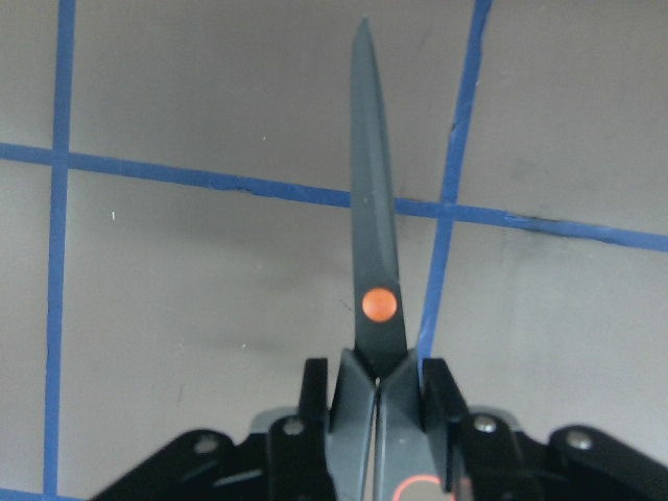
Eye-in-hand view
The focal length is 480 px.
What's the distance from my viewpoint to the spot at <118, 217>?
304mm
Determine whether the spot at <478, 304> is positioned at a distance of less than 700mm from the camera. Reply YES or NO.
YES
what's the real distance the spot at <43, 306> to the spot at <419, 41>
291mm
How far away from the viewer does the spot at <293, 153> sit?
296mm
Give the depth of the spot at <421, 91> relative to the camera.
288mm
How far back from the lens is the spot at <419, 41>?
285mm
